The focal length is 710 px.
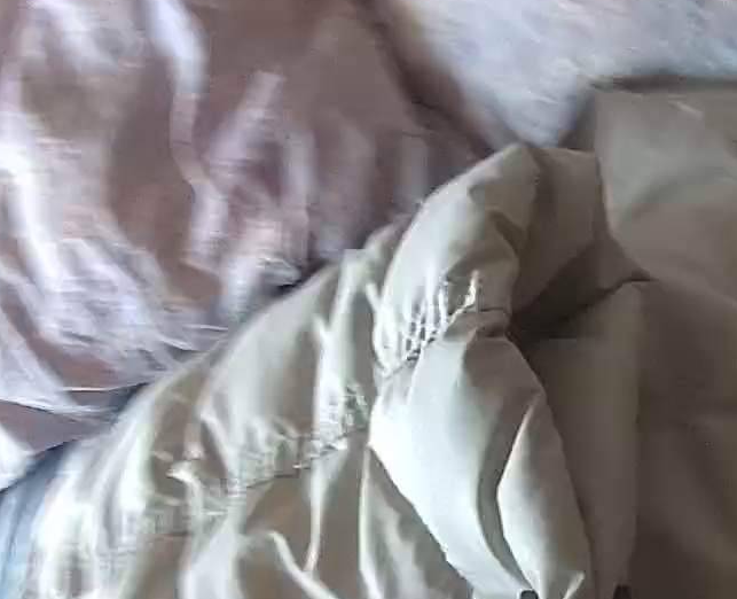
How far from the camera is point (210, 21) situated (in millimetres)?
341

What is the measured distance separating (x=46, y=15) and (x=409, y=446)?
400 mm

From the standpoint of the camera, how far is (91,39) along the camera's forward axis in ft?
1.241

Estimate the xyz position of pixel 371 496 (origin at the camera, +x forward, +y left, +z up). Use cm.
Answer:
(15.5, 0.0, -4.4)

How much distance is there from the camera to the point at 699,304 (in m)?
0.157

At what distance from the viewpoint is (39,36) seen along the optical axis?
15.74 inches

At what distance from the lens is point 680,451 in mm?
137

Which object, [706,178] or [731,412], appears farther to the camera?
[706,178]

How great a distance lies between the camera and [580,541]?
0.105 m

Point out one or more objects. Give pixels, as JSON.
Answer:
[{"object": "sleeve", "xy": [451, 425]}]

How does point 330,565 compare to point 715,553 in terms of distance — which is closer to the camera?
point 715,553

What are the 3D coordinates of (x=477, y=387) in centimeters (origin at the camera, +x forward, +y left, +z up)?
(12.4, -1.9, -1.6)

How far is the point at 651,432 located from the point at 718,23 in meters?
0.195

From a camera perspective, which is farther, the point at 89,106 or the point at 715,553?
the point at 89,106

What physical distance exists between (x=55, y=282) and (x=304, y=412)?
32.6 cm

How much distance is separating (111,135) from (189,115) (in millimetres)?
53

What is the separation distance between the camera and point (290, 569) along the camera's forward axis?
0.555 feet

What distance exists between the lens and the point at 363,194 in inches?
13.80
